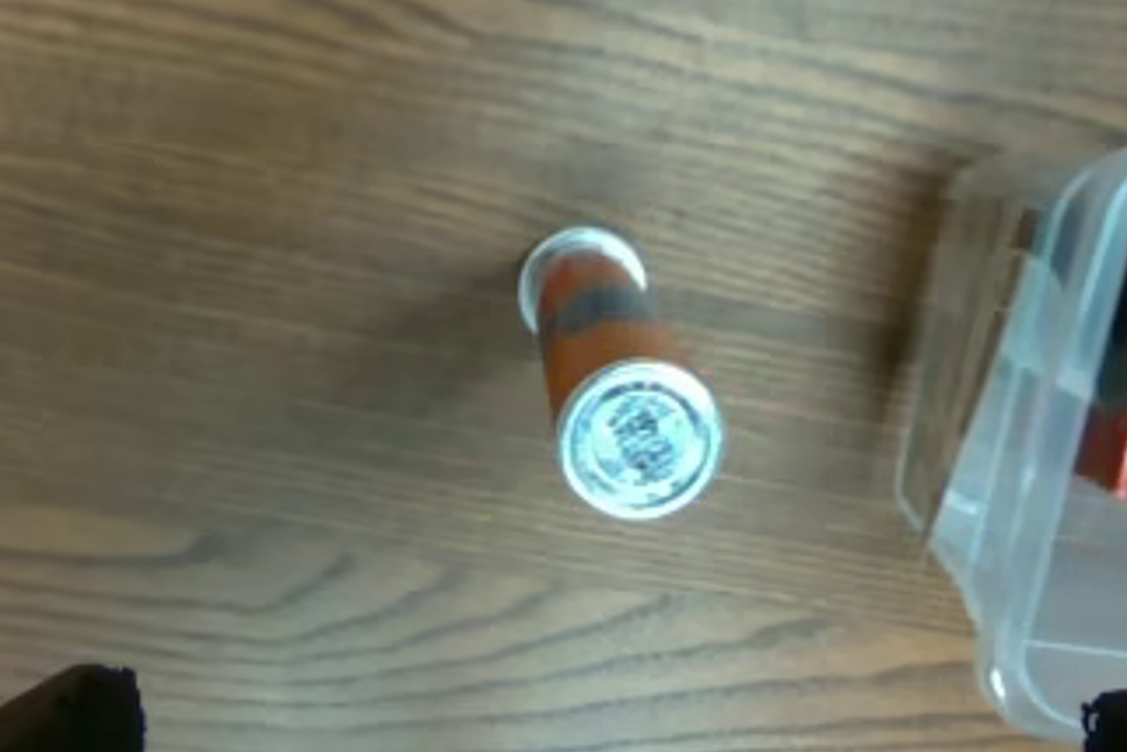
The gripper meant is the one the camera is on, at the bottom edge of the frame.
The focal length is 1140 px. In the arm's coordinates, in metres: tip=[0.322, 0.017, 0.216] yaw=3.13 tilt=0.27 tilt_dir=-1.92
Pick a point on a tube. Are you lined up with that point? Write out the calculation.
Tube: at (617, 372)
Where the gripper would land: (548, 429)
Gap right in the picture ≈ 0.011 m
Gap up in the picture ≈ 0.009 m
Picture right, in the arm's axes = (cos(yaw), sin(yaw)) = (cos(3.13), sin(3.13)) = (-1.000, 0.012)
Picture up, in the arm's axes = (-sin(yaw), cos(yaw)) = (-0.012, -1.000)
Move = gap right × picture right + gap up × picture up = 0.011 × (-1.000, 0.012) + 0.009 × (-0.012, -1.000) = (-0.011, -0.009) m
Goal = tip + move = (0.322, 0.017) + (-0.011, -0.009) = (0.311, 0.008) m
Distance to move = √((-0.011)² + (-0.009)²) = 0.014 m
Lined up (within 0.02 m)? 0.014 < 0.02, so yes
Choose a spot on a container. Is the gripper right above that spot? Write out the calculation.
Container: at (988, 452)
Where the gripper would land: (548, 429)
Gap right in the picture ≈ 0.105 m
Gap up in the picture ≈ -0.027 m
Picture right, in the arm's axes = (cos(yaw), sin(yaw)) = (cos(3.13), sin(3.13)) = (-1.000, 0.012)
Picture up, in the arm's axes = (-sin(yaw), cos(yaw)) = (-0.012, -1.000)
Move = gap right × picture right + gap up × picture up = 0.105 × (-1.000, 0.012) + (-0.027) × (-0.012, -1.000) = (-0.105, 0.028) m
Goal = tip + move = (0.322, 0.017) + (-0.105, 0.028) = (0.217, 0.045) m
Distance to move = √((-0.105)² + 0.028²) = 0.109 m
Lined up (within 0.02 m)? 0.109 ≥ 0.02, so no
